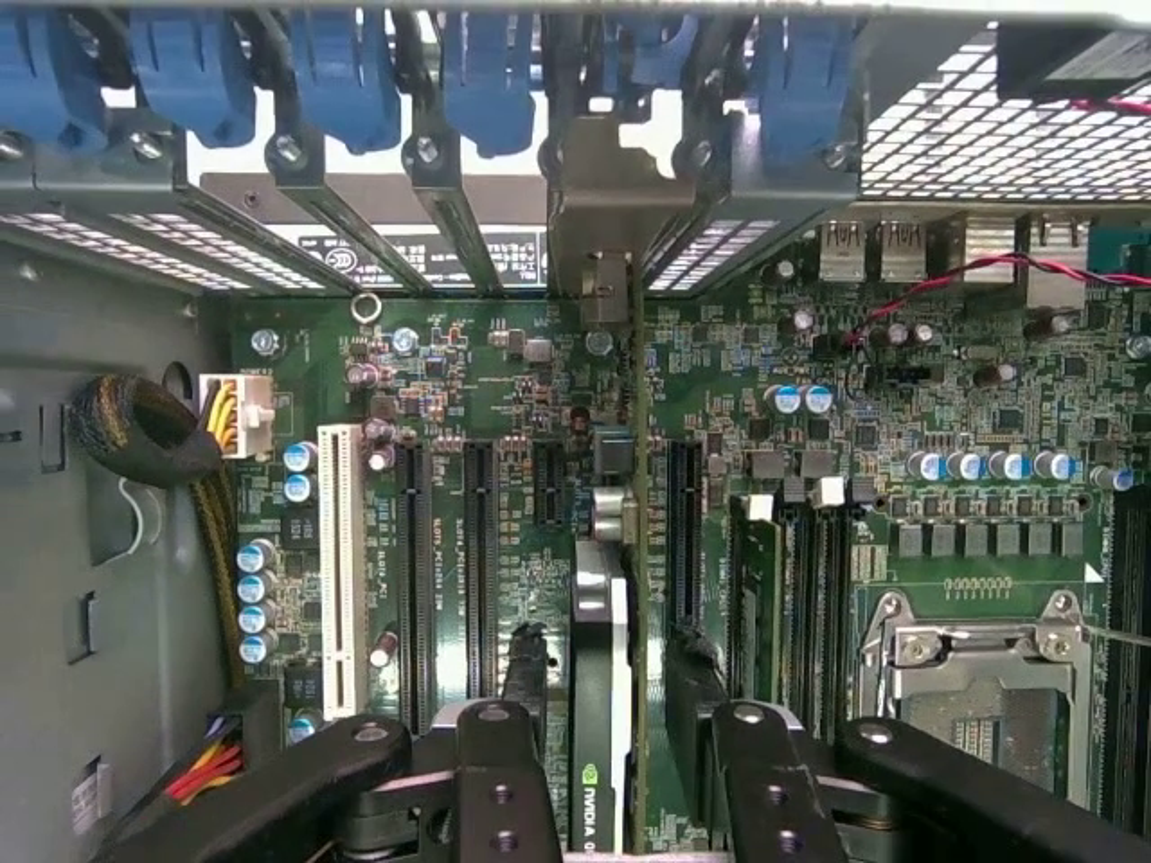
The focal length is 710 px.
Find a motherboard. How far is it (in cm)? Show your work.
Location: (876, 511)
Endpoints: (250, 588), (1120, 502)
Size in pixels = √((1120 − 250)² + (588 − 502)²) = 874 px
Physical size ≈ 27.1 cm
Depth = focal length × physical size / size in pixels = 710 × 27.1 / 874 = 22.0 cm
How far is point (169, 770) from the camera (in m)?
0.180
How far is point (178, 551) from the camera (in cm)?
19.5
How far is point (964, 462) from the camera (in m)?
0.215
